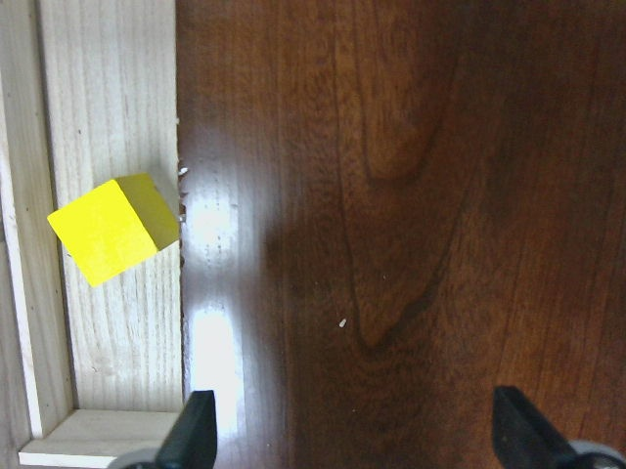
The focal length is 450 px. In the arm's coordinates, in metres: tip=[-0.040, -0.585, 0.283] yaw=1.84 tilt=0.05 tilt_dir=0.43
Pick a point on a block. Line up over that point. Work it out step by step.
Block: pixel (120, 224)
Where the gripper would land: (339, 323)
Offset right in the image ≈ -0.125 m
Offset up in the image ≈ 0.050 m
Image right, in the arm's axes = (cos(yaw), sin(yaw)) = (cos(1.84), sin(1.84)) = (-0.266, 0.964)
Image up, in the arm's axes = (-sin(yaw), cos(yaw)) = (-0.964, -0.266)
Move = offset right × image right + offset up × image up = -0.125 × (-0.266, 0.964) + 0.050 × (-0.964, -0.266) = (-0.015, -0.134) m
Goal = tip + move = (-0.040, -0.585) + (-0.015, -0.134) = (-0.055, -0.719) m
Distance to move = √((-0.015)² + (-0.134)²) = 0.135 m
Already lined up (within 0.02 m)? 0.135 ≥ 0.02, so no
